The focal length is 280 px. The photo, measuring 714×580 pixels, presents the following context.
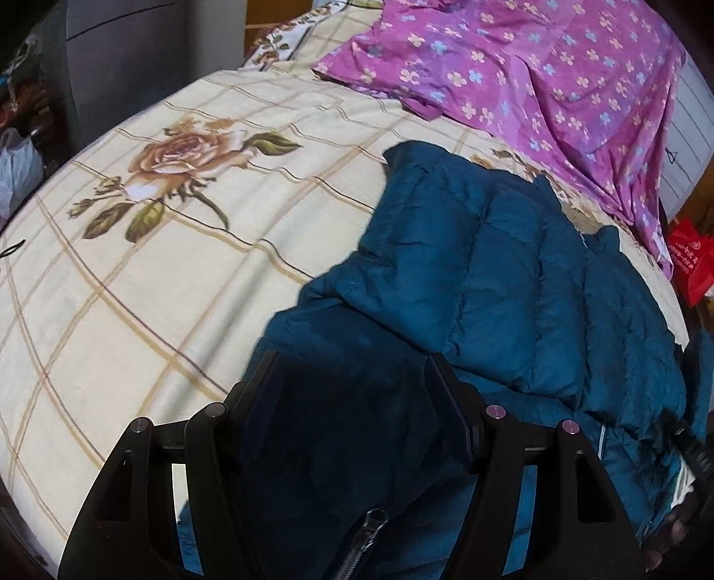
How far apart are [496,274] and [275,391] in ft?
0.50

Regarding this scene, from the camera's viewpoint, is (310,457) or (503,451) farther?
(310,457)

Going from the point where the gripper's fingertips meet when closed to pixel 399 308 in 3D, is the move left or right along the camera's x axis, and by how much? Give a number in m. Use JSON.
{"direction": "right", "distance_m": 0.025}

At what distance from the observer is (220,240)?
7.83 inches

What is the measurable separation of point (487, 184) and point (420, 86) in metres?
0.41

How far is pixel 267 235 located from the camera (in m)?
0.20

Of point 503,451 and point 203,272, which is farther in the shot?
point 203,272

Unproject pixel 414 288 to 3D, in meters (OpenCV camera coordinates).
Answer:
(0.034, -0.002, 0.152)

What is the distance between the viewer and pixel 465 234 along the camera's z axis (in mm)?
178

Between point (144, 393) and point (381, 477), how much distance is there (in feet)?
0.48

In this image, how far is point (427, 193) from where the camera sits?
183 mm

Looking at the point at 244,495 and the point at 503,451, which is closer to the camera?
the point at 503,451

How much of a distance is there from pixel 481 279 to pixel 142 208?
31.0 cm

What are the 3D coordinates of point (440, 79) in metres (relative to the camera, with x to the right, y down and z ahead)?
(0.187, -0.463, 0.442)

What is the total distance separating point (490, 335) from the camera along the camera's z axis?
14.7 centimetres

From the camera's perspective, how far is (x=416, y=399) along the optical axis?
13.9 cm

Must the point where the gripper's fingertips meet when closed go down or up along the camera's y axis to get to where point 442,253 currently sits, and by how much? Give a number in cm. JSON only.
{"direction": "up", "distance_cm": 5.9}

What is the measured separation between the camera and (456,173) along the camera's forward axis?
206 millimetres

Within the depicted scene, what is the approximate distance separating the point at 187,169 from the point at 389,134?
11.06 inches

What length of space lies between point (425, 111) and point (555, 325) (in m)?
0.48

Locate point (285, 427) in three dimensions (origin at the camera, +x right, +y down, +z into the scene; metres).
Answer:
(-0.033, 0.065, 0.118)

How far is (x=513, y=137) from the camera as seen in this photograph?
0.54 m

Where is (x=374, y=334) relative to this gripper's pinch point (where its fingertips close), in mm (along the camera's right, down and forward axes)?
(12, -11, 24)

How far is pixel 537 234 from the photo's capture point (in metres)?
0.20

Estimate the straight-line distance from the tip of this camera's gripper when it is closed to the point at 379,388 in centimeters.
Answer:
2.2

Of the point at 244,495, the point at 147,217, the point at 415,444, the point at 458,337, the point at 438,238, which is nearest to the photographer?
the point at 244,495

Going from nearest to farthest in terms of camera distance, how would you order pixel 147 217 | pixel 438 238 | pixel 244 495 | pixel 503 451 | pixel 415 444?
1. pixel 503 451
2. pixel 244 495
3. pixel 415 444
4. pixel 438 238
5. pixel 147 217
